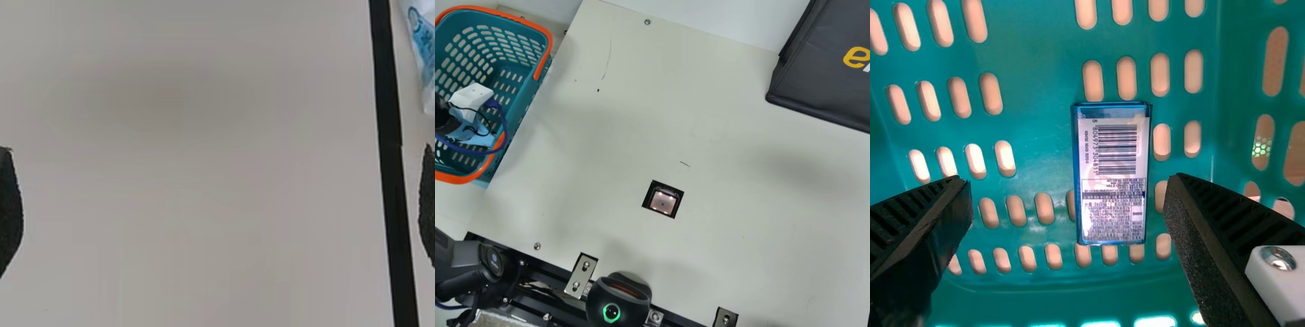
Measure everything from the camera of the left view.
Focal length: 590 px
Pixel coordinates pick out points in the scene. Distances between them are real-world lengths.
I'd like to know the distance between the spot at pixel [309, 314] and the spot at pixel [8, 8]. about 36.8 cm
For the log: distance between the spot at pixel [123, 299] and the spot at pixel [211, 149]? about 13.0 cm
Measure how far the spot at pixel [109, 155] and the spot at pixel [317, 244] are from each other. about 17.6 cm
